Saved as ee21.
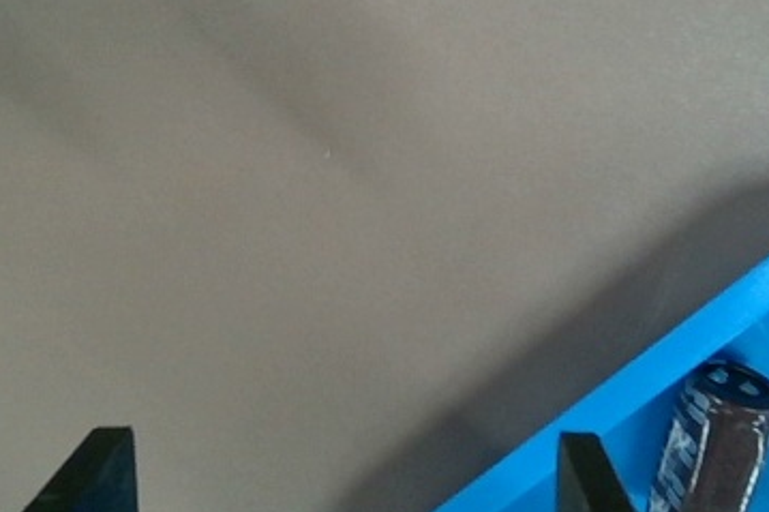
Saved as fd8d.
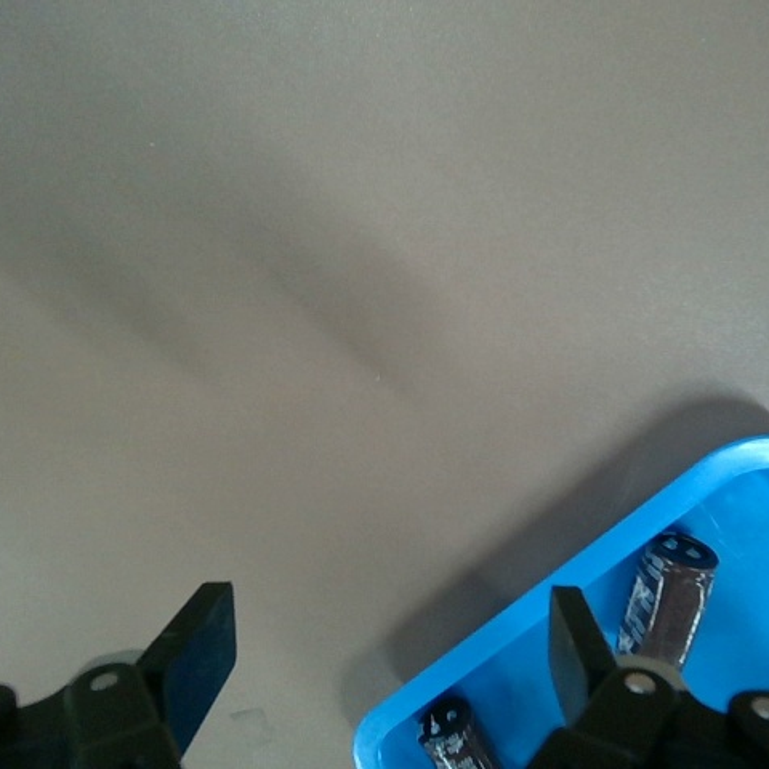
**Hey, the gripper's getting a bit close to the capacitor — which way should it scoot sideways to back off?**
left

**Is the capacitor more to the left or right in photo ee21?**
right

